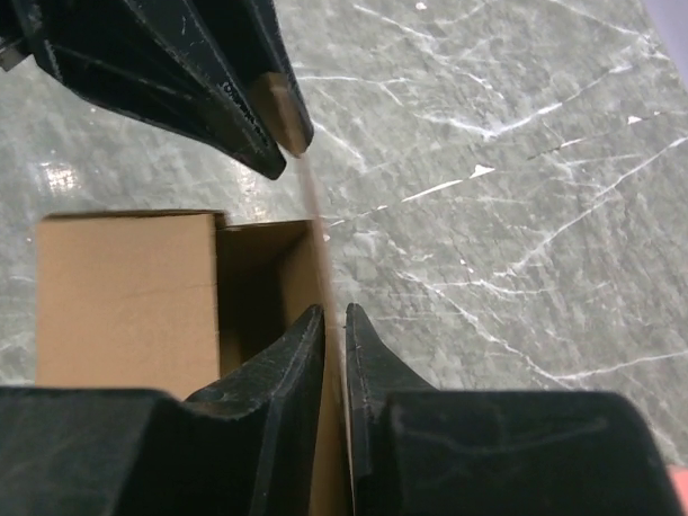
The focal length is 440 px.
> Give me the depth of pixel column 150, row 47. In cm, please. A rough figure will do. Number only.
14
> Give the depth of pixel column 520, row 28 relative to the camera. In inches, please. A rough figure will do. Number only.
18
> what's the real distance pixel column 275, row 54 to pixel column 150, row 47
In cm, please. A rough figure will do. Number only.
4
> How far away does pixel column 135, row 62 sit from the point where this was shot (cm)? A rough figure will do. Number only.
14
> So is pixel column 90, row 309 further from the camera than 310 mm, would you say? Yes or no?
No.
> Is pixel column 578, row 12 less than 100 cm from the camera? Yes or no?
Yes.
